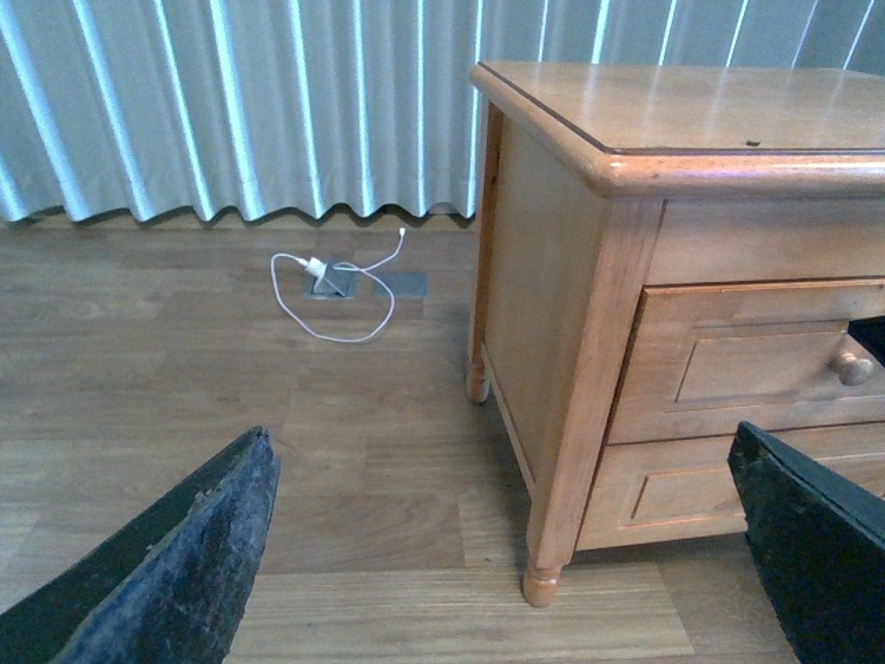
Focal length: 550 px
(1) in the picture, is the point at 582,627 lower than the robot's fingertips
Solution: Yes.
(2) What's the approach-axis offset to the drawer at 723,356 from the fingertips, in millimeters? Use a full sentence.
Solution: The approach depth from the fingertips to the drawer at 723,356 is about 289 millimeters.
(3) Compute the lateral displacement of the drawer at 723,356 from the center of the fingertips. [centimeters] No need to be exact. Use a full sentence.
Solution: The lateral move that lines the hand up with the drawer at 723,356 is 21 centimeters to the right.
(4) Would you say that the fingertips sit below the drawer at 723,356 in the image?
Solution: Yes.
